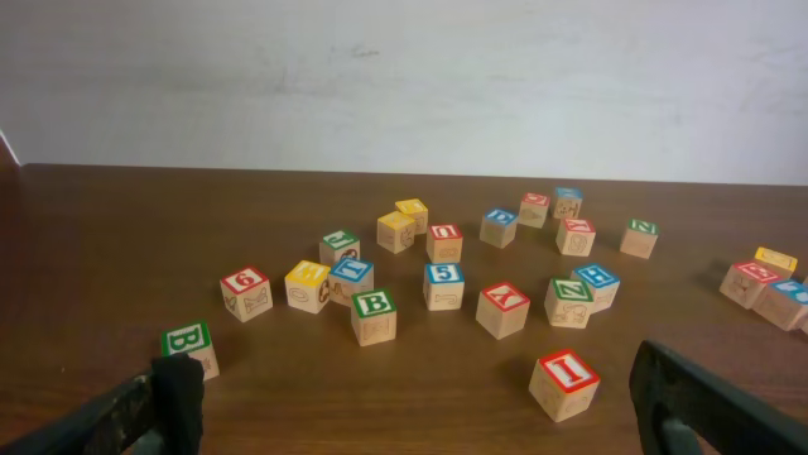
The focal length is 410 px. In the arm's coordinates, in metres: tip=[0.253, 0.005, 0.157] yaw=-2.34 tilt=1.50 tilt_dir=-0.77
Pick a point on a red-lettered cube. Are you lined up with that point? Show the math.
Red-lettered cube: at (748, 278)
Where the gripper would land if it went straight down: below the picture
Gap right in the picture ≈ 0.322 m
Gap up in the picture ≈ 0.238 m
Picture right, in the arm's axes = (cos(yaw), sin(yaw)) = (cos(-2.34), sin(-2.34)) = (-0.696, -0.718)
Picture up, in the arm's axes = (-sin(yaw), cos(yaw)) = (0.718, -0.696)
Move = gap right · picture right + gap up · picture up = 0.322 · (-0.696, -0.718) + 0.238 · (0.718, -0.696) = (-0.053, -0.397) m
New position = tip + move = (0.253, 0.005) + (-0.053, -0.397) = (0.200, -0.392) m
Length of the move = √((-0.053)² + (-0.397)²) = 0.401 m
Lined up (within 0.02 m)? 0.401 ≥ 0.02, so no
